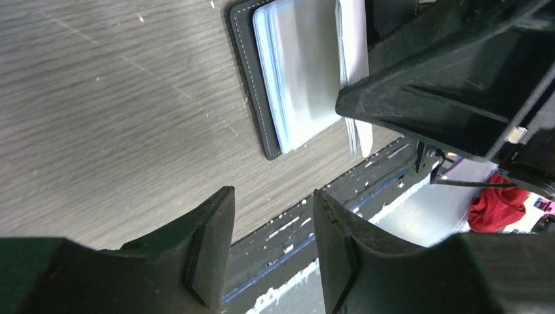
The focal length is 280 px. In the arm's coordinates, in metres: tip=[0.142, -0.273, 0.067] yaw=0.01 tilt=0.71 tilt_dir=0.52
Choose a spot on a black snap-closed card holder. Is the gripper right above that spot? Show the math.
Black snap-closed card holder: pixel (245, 39)
Where the gripper would land: (225, 152)
Gap right in the picture: about 0.018 m
Gap up in the picture: about 0.068 m
Picture right, in the arm's axes = (cos(yaw), sin(yaw)) = (cos(0.01), sin(0.01)) = (1.000, 0.010)
Picture up, in the arm's axes = (-sin(yaw), cos(yaw)) = (-0.010, 1.000)
Move = gap right * picture right + gap up * picture up = 0.018 * (1.000, 0.010) + 0.068 * (-0.010, 1.000) = (0.017, 0.068) m
New position = tip + move = (0.142, -0.273) + (0.017, 0.068) = (0.159, -0.205) m
Length of the move = sqrt(0.017^2 + 0.068^2) = 0.070 m
Lined up (within 0.02 m)? 0.070 >= 0.02, so no
